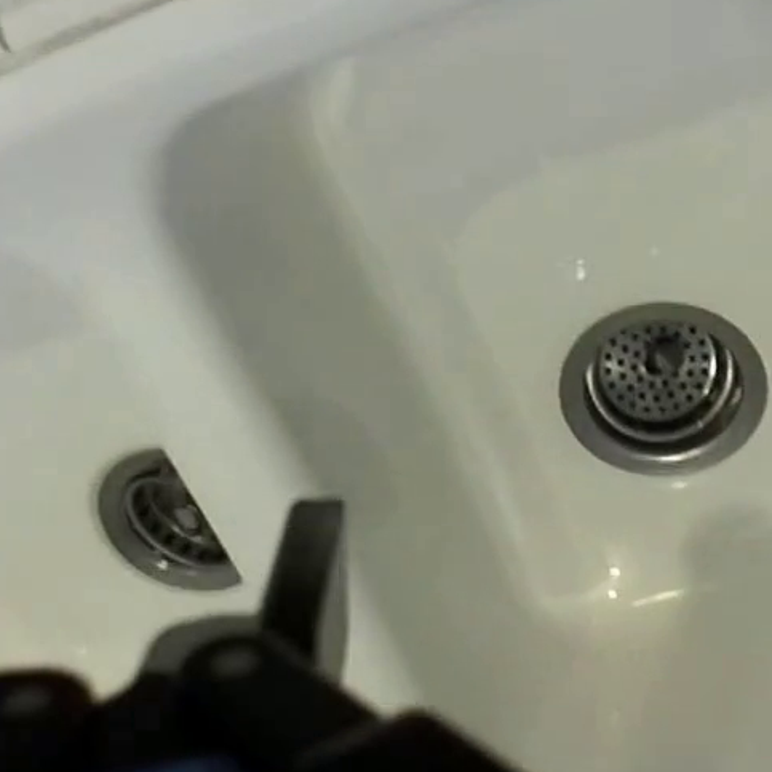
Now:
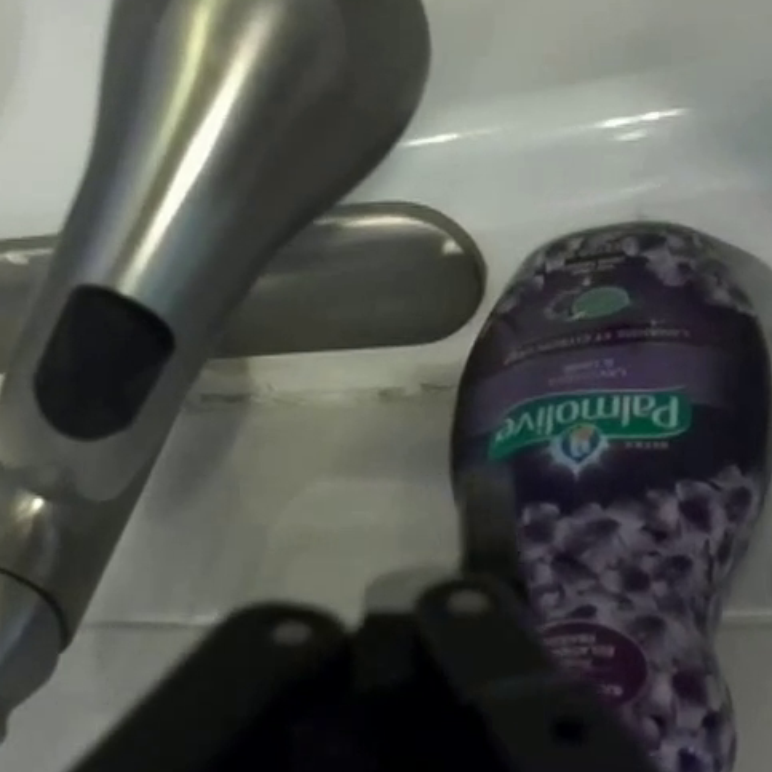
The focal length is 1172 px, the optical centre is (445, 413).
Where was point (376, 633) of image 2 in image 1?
on the gripper
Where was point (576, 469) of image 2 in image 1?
out of view
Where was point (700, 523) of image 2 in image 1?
out of view
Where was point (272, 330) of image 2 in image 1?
out of view
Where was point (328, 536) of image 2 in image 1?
out of view
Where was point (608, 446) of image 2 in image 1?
out of view
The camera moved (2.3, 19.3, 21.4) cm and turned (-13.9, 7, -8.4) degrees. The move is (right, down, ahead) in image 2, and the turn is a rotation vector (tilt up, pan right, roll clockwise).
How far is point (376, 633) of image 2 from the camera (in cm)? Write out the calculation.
Same point in image 1: it moves with the camera, so can't triangulate
Depth ~ 12.9 cm
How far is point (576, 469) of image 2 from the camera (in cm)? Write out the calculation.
Same point in image 1: out of view, so can't triangulate
Depth ~ 32.7 cm
